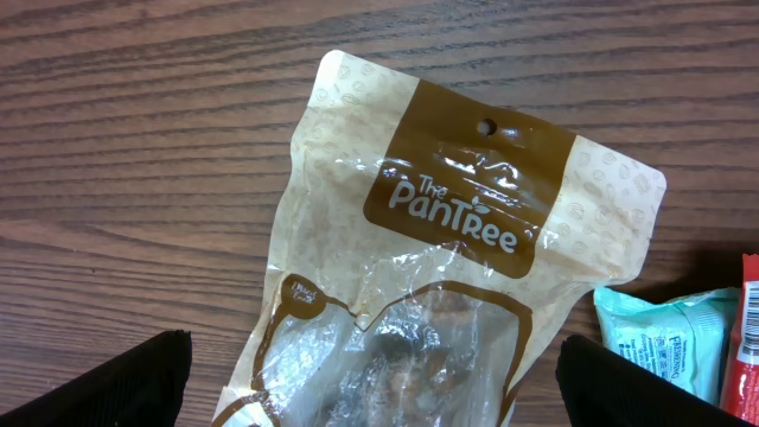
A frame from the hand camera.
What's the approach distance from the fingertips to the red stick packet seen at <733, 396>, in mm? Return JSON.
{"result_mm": 35}
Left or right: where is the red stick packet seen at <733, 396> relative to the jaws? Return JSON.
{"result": "right"}
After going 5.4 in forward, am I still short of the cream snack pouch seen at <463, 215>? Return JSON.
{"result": false}
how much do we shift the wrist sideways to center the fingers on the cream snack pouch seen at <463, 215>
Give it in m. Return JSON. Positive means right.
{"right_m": 0.034}
